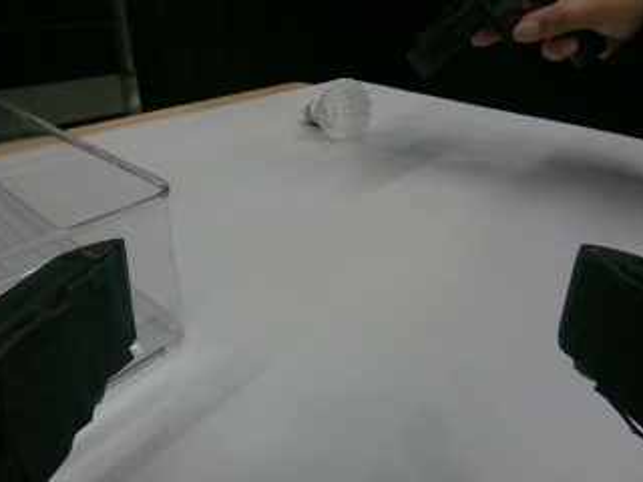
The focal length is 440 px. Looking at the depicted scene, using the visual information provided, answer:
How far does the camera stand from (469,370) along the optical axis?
20.5 cm

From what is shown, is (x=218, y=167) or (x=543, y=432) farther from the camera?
(x=218, y=167)

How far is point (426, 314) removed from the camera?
0.24 meters

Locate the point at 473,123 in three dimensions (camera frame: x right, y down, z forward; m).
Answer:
(0.189, -0.147, 0.551)

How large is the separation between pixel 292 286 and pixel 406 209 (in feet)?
0.43

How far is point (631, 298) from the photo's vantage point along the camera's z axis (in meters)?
0.07

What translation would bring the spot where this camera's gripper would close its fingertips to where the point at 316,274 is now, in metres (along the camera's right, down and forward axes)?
(-0.009, 0.012, 0.145)

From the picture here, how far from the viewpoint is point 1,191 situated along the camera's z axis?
31.4 cm

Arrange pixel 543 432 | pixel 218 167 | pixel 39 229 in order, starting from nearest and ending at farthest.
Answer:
1. pixel 543 432
2. pixel 39 229
3. pixel 218 167

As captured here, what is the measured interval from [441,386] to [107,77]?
1.57 metres

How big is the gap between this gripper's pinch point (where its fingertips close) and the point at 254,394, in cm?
9.7

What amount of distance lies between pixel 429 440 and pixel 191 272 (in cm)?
15.4

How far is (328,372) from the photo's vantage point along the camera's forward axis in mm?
197

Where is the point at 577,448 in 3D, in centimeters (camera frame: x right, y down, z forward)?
(10.1, 8.2, 17.4)

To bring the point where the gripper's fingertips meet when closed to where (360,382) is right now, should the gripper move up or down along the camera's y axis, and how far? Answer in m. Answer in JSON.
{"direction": "down", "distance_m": 0.055}

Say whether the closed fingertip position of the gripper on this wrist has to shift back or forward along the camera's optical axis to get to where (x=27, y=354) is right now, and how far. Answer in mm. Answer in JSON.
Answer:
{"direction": "back", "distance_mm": 56}

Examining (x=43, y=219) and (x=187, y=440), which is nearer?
(x=187, y=440)

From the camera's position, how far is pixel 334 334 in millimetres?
218

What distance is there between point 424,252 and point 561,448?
14.1 cm

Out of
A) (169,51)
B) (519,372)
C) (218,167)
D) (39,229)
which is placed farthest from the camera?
(169,51)

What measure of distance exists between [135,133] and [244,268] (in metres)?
0.26

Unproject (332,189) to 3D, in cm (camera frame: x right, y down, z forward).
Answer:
(0.9, -4.2, 36.0)

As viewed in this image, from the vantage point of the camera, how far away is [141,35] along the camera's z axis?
4.532 feet

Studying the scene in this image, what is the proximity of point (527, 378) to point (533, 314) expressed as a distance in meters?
0.05

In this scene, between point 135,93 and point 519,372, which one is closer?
point 519,372

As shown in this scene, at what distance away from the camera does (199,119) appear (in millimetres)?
483

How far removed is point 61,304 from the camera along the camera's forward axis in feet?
0.21
